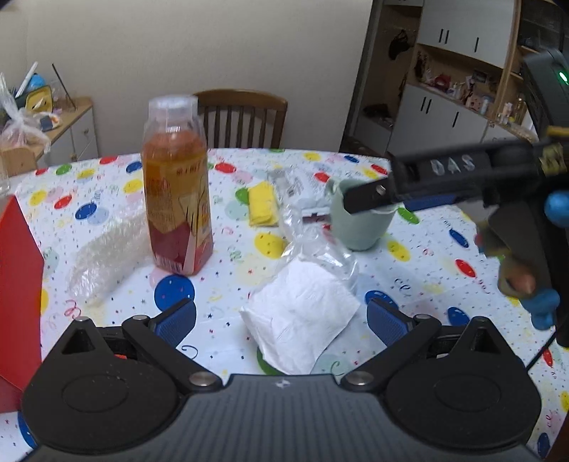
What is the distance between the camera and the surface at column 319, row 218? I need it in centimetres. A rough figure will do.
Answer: approx. 42 centimetres
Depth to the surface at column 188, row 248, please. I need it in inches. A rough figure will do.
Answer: approx. 11 inches
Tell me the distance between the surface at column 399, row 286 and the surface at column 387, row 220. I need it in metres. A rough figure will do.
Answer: approx. 0.09 metres
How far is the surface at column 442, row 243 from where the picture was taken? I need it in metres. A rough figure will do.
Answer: approx. 0.43 metres
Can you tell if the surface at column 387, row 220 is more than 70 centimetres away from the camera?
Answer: no
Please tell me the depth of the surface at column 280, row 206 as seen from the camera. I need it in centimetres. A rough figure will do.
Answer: approx. 40 centimetres
